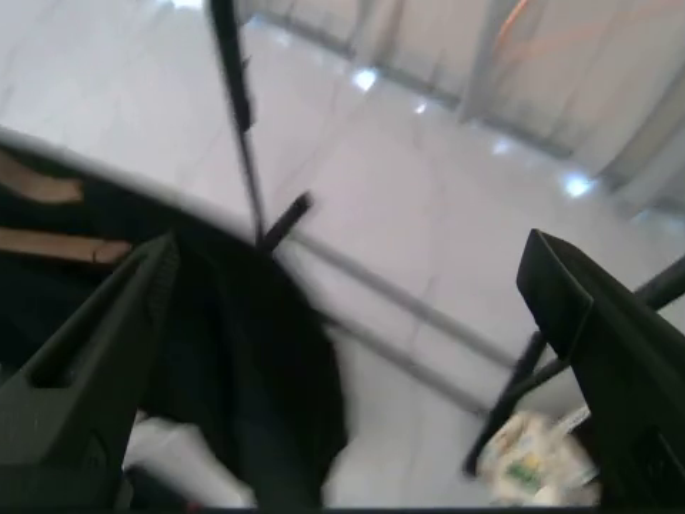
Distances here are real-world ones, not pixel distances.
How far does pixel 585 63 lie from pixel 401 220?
2.093 ft

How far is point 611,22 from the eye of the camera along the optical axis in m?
1.16

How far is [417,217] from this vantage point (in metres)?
1.34

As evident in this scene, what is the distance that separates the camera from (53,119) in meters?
1.47

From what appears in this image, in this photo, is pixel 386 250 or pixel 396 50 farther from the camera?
pixel 396 50

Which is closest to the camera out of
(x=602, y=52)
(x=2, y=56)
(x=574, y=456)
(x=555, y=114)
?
(x=574, y=456)

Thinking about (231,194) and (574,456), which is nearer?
(574,456)

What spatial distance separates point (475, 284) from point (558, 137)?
55.7cm

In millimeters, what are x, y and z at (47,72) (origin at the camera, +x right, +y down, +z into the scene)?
(-1044, -656, 1571)

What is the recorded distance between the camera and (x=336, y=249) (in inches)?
50.46

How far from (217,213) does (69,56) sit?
3.020ft

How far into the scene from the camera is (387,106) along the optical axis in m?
1.55

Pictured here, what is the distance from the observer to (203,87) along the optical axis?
156.1cm

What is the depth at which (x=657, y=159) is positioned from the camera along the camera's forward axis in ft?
4.05

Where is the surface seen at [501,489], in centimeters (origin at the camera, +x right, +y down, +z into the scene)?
(21.2, 31.0, 62.7)

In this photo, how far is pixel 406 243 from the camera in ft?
4.27

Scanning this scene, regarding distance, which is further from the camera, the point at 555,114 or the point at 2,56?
the point at 2,56

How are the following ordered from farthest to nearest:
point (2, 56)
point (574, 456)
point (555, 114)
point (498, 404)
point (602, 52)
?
point (2, 56)
point (555, 114)
point (602, 52)
point (498, 404)
point (574, 456)

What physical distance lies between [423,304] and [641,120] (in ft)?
2.42

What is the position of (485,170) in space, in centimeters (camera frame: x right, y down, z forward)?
(43.6, -26.3, 144.1)

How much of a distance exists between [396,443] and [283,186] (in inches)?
30.37

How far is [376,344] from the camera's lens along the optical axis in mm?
1154

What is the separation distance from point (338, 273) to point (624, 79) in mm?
901
